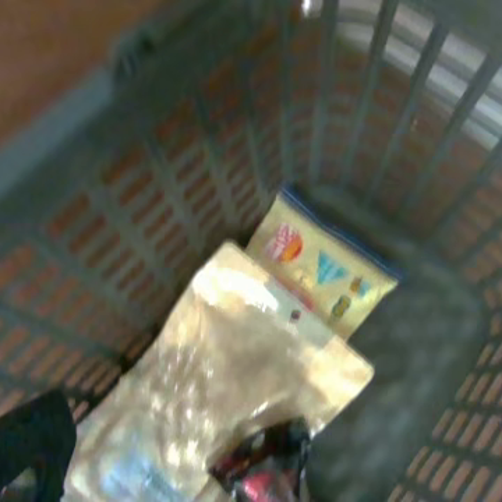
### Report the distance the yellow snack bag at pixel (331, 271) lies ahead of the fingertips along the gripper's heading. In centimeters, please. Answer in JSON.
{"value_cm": 28.2}

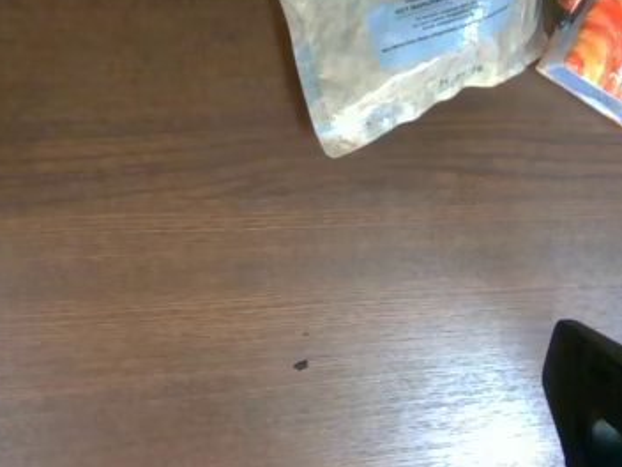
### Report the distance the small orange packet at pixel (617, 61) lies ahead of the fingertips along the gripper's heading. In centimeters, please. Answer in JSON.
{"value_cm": 23.0}

